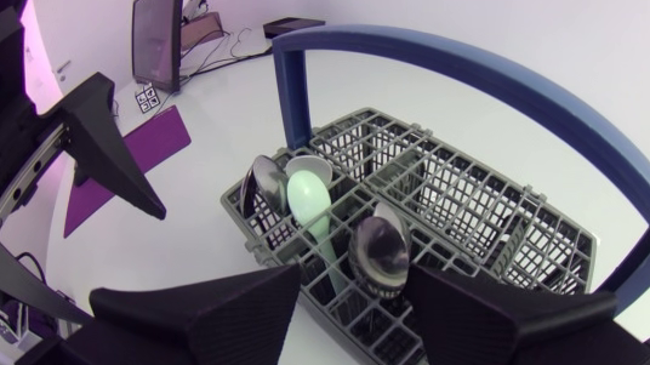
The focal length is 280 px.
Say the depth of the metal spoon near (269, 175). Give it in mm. 147 mm.
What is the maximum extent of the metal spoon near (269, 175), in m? 0.036 m.
